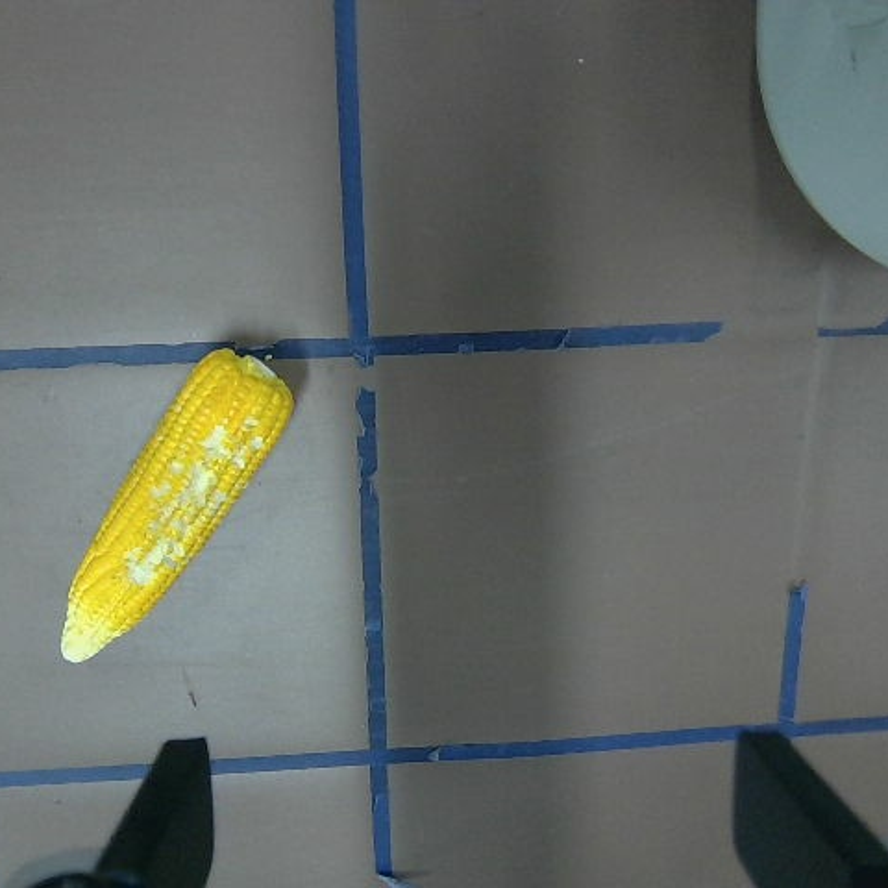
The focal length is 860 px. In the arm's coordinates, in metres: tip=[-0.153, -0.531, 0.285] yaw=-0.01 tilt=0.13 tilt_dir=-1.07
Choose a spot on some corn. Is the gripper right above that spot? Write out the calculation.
Corn: at (228, 417)
Where the gripper would land: (390, 434)
Offset right in the picture ≈ -0.075 m
Offset up in the picture ≈ 0.020 m
Picture right, in the arm's axes = (cos(yaw), sin(yaw)) = (cos(-0.01), sin(-0.01)) = (1.000, -0.010)
Picture up, in the arm's axes = (-sin(yaw), cos(yaw)) = (0.010, 1.000)
Move = offset right × picture right + offset up × picture up = -0.075 × (1.000, -0.010) + 0.020 × (0.010, 1.000) = (-0.075, 0.021) m
Goal = tip + move = (-0.153, -0.531) + (-0.075, 0.021) = (-0.228, -0.510) m
Distance to move = √((-0.075)² + 0.021²) = 0.078 m
Lined up (within 0.02 m)? 0.078 ≥ 0.02, so no
